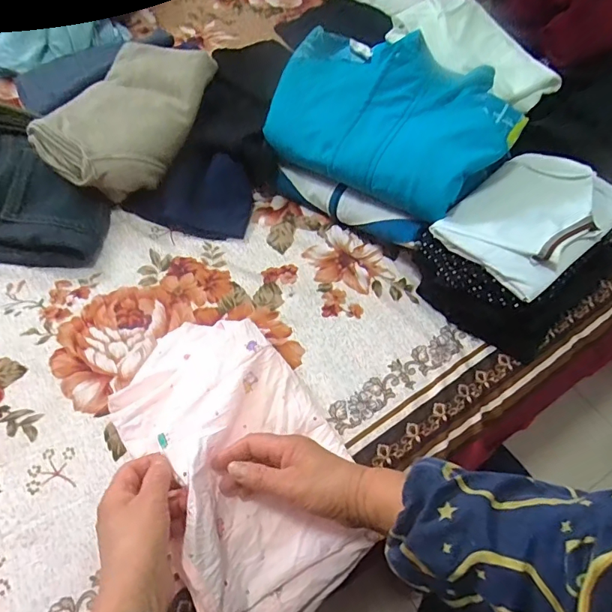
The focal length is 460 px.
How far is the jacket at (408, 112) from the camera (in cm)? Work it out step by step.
Opposite edges: (284, 69), (501, 161)
Physical size ≈ 31.5 cm
Size in the image = √((501 − 284)² + (161 − 69)²) = 236 px
Depth = focal length × physical size / size in the image = 460 × 31.5 / 236 = 61.4 cm
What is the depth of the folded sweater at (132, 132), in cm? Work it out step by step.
Opposite edges: (62, 177), (209, 54)
Physical size ≈ 28.6 cm
Size in the image = √((209 − 62)² + (177 − 54)²) = 192 px
Depth = focal length × physical size / size in the image = 460 × 28.6 / 192 = 68.5 cm
